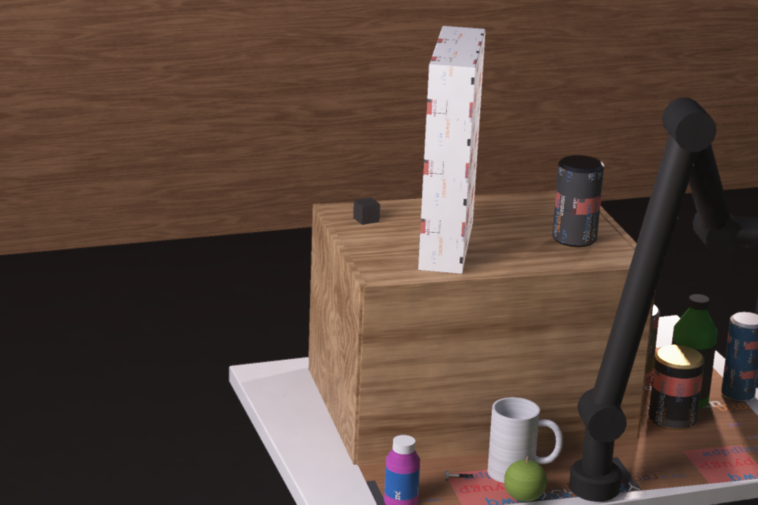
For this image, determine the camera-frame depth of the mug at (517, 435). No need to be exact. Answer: Roughly 2.5 metres from the viewpoint.
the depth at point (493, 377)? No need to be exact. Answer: 2.6 metres from the camera.
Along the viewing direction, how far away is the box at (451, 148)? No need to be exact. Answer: Approximately 2.4 metres.
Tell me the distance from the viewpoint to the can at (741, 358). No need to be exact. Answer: Maybe 2.8 metres.
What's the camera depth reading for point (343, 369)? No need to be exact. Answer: About 2.6 metres.
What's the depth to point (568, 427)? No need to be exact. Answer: Roughly 2.6 metres.
